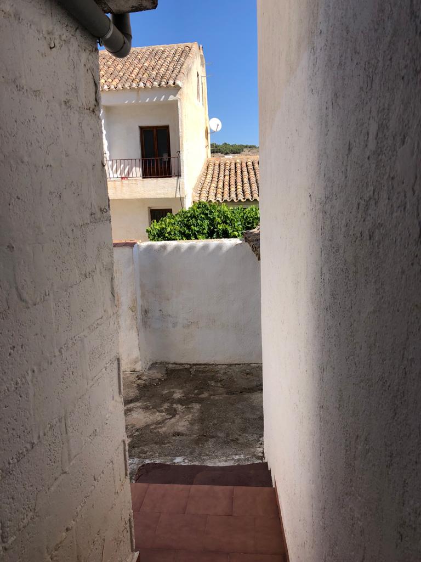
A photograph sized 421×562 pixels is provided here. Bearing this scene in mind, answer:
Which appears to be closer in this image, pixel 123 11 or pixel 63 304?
pixel 63 304

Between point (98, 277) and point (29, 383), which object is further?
point (98, 277)

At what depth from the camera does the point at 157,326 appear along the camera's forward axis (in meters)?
7.88

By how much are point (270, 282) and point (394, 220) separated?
2.54 m

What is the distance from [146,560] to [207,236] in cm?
646

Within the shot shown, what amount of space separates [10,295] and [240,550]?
229cm

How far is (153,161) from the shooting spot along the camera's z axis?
13391 millimetres

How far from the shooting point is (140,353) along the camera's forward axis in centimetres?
773

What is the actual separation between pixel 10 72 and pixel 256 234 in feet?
18.6

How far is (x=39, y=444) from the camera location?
149cm

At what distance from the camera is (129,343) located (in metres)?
7.63

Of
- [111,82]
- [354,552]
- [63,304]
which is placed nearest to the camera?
[354,552]

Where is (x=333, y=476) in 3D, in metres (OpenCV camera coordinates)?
(0.39, 0.62, 1.42)

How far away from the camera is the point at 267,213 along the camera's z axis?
3.46m

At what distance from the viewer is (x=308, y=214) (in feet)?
5.65

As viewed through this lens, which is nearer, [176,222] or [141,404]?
[141,404]

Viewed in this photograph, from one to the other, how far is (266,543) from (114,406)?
1449 millimetres

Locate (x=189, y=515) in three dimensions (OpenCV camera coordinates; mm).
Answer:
(-148, 1638, 3135)

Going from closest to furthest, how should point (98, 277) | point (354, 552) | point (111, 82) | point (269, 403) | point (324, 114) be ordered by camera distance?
point (354, 552), point (324, 114), point (98, 277), point (269, 403), point (111, 82)

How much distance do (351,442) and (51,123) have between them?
1.42 m

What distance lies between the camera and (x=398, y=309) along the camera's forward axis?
2.56 feet

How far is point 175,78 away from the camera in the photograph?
40.0ft

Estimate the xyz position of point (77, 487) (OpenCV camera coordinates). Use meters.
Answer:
(-0.53, 0.82, 1.77)
